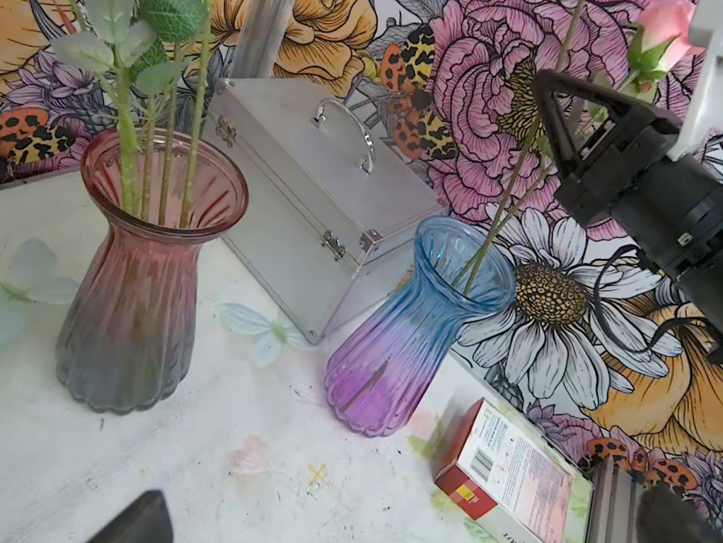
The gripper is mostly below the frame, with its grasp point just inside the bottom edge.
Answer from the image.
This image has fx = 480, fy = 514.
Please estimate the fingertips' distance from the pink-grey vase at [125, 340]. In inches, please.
around 13.3 inches

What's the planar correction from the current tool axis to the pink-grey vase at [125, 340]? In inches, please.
8.4 inches left, 5.1 inches down

